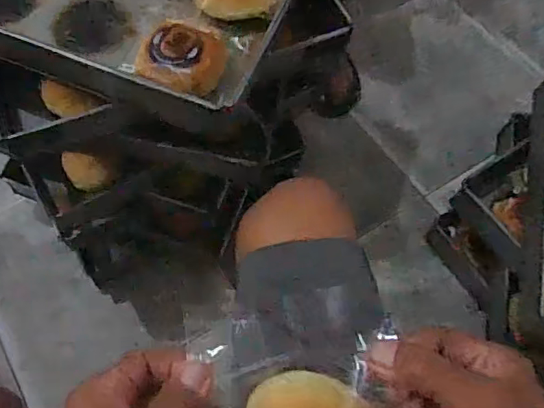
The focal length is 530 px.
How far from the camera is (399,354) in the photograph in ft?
1.057

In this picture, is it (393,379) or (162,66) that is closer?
(393,379)

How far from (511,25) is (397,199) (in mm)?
561

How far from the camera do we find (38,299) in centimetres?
89.4

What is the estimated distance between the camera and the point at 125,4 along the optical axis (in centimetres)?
58.7

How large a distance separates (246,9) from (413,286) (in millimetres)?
650

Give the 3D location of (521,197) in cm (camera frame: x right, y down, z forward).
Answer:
(36.9, -1.2, 88.2)

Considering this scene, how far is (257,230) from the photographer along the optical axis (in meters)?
0.468

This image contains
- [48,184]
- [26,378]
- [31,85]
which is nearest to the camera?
[31,85]

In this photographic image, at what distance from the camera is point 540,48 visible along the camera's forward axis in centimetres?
129.5

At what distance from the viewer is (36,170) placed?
0.682 metres

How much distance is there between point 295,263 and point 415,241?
0.632 metres

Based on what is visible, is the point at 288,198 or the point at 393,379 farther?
the point at 288,198

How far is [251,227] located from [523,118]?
692 mm

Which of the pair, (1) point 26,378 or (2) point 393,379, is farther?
(1) point 26,378

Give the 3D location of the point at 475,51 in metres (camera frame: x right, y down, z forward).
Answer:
(0.449, -0.348, 1.279)

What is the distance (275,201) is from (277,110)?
0.731ft

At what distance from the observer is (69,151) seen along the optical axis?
68.7cm

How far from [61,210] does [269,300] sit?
0.400 metres

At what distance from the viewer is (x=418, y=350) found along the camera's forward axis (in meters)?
0.326

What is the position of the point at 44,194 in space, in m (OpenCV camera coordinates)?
(-0.314, -0.013, 0.687)

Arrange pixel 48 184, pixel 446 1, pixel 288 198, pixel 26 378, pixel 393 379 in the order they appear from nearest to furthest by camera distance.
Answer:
pixel 393 379
pixel 288 198
pixel 48 184
pixel 26 378
pixel 446 1

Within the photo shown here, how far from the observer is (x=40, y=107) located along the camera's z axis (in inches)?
22.60
